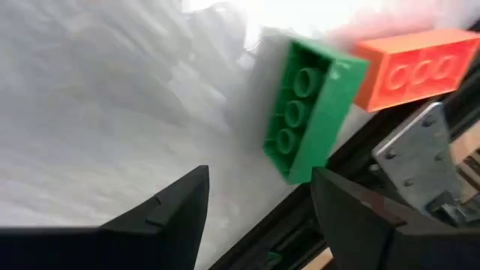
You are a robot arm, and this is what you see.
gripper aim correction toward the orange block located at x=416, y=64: 8 centimeters to the right, 5 centimeters up
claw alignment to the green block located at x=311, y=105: 2 centimeters to the right, 3 centimeters up
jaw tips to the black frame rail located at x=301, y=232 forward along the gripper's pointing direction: 5 centimeters
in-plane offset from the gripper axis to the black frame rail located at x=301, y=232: 4 centimeters to the right, 8 centimeters down
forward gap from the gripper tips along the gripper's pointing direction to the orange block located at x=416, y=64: 4 centimeters
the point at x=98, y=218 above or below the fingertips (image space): below
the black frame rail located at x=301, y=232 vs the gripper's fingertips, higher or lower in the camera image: lower
